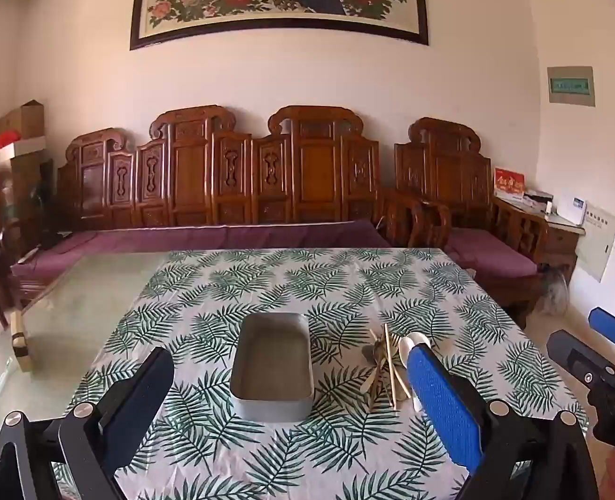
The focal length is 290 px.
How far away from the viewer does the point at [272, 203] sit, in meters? The point at [272, 203] sits about 1.524 meters away.
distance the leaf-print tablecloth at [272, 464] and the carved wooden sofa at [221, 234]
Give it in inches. I get 46.8 inches.
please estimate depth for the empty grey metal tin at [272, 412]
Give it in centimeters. The camera is 35.1 centimeters from the empty grey metal tin at [272, 412].
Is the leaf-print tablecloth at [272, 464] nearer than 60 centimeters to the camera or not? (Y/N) Y
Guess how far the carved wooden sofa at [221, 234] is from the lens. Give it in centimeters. It's roughly 136.7 centimeters from the lens.
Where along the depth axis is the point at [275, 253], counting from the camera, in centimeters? Roughly 90.2 centimeters from the viewpoint.
